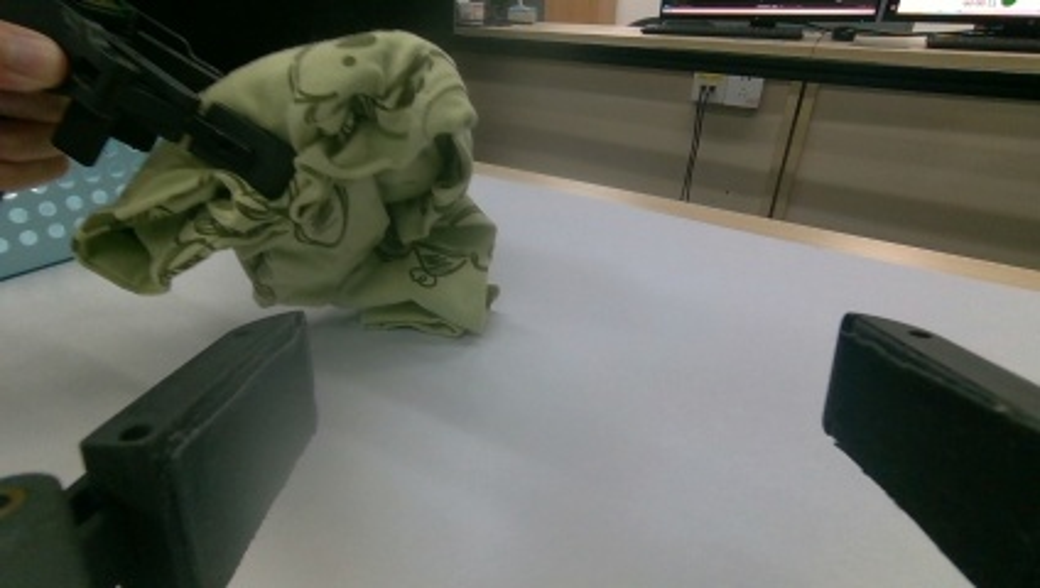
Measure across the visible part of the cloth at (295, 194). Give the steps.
True span ≈ 12.1 cm
Edge pixels: (280, 302), (316, 45)
Span in pixels = √((316 − 280)² + (302 − 45)²) = 260 px
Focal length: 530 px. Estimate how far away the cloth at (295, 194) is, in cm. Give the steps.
Depth = focal length × true span / span in pixels = 530 × 12.1 / 260 = 24.7 cm
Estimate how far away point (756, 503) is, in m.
0.198
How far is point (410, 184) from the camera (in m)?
0.245
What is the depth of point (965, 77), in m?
0.867
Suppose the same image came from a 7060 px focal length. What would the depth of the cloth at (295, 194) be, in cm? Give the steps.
Depth = focal length × true span / span in pixels = 7060 × 12.1 / 260 = 328.6 cm
